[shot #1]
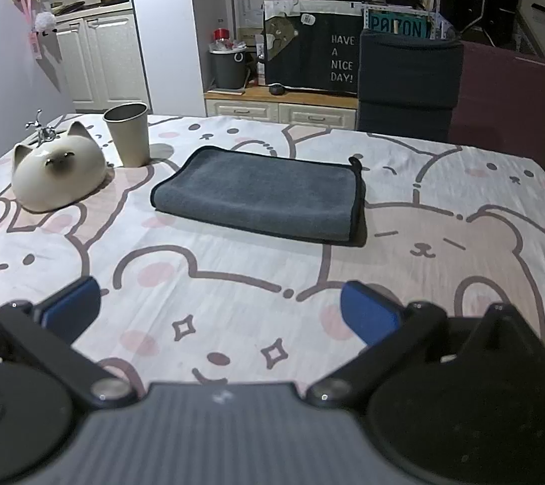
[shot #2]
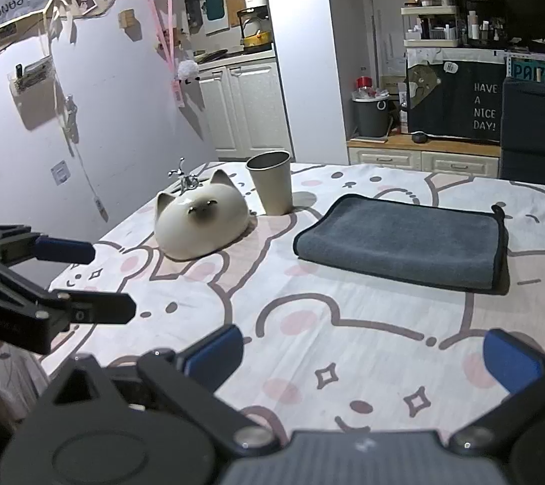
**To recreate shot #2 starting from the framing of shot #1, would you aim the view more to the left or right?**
left

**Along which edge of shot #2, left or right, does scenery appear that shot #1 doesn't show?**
left

